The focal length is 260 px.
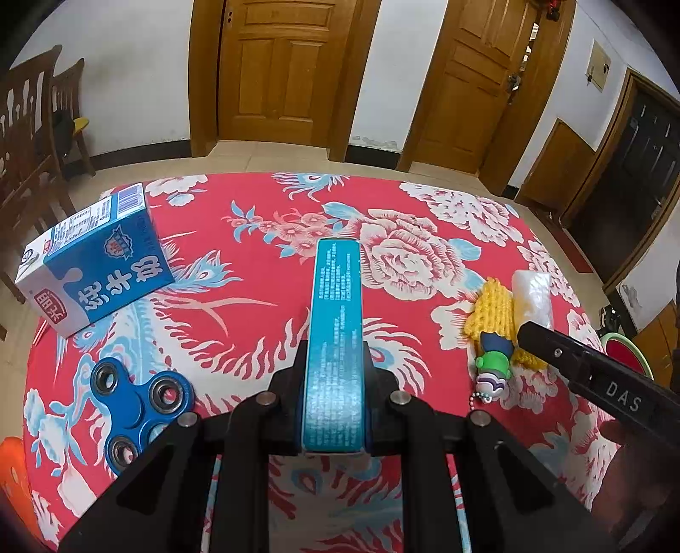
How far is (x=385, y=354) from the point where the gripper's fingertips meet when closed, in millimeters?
36

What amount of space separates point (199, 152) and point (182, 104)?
35.3 centimetres

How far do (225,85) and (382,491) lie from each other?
1.912m

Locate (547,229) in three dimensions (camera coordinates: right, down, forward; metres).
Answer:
(1.792, -0.442, 1.655)

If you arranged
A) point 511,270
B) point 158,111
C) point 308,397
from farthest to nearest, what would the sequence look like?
point 158,111 > point 511,270 > point 308,397

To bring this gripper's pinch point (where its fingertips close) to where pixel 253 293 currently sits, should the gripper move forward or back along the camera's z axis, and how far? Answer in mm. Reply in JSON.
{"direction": "forward", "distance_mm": 32}

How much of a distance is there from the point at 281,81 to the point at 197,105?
0.533 metres

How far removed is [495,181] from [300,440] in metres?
2.278

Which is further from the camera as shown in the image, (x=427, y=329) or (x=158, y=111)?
(x=158, y=111)

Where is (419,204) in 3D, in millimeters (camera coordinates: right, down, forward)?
(92, -86, 272)

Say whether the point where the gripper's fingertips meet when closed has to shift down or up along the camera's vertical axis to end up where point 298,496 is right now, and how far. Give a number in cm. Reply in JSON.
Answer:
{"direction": "down", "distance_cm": 6.7}

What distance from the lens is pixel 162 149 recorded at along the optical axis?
124.9 centimetres

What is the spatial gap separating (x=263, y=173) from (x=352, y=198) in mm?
101

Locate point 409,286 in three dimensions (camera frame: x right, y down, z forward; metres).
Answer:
(0.054, 0.004, 0.189)

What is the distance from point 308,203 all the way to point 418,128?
1.529 m

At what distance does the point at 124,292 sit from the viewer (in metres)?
0.129

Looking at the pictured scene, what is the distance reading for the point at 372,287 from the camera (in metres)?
0.182

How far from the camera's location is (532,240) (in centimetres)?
28.8

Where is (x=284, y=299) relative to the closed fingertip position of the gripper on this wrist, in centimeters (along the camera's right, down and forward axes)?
(-3.3, -2.3, 3.3)

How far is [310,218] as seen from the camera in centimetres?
22.0

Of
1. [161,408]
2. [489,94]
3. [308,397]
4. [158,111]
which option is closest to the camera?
[308,397]

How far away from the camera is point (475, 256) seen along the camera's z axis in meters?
0.230

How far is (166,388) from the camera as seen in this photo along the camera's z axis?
10.8 cm

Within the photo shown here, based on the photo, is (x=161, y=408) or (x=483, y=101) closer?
(x=161, y=408)

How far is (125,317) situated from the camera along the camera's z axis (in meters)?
0.130

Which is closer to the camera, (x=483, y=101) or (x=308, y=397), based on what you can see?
(x=308, y=397)

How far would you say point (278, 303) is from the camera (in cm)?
16.1
